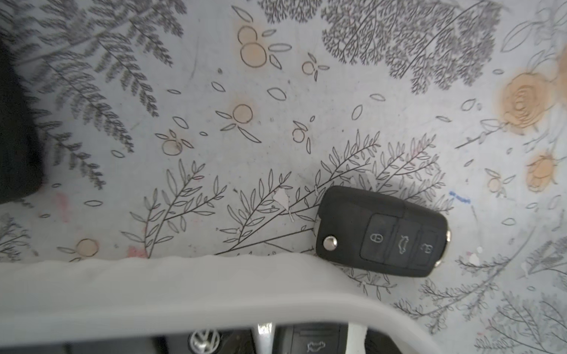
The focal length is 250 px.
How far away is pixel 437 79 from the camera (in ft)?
0.400

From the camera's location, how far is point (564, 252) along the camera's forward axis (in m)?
0.135

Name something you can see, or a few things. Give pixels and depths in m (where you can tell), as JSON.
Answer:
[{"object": "storage box", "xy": [98, 292]}, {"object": "loose fob", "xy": [381, 232], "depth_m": 0.109}]

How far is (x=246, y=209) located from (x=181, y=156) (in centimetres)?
3.6

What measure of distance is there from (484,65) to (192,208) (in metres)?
0.158

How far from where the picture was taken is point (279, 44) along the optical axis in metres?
0.116

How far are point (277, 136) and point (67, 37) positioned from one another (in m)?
0.089

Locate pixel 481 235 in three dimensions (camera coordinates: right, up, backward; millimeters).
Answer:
(111, -30, -130)

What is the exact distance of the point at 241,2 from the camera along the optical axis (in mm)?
114

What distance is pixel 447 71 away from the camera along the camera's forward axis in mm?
122

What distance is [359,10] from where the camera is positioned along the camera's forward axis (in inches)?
4.62

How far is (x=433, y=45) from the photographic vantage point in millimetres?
121

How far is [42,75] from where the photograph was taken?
0.365 ft

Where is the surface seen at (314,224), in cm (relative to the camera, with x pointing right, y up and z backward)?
(1.6, -2.2, -12.1)

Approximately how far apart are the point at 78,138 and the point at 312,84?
10.1 centimetres
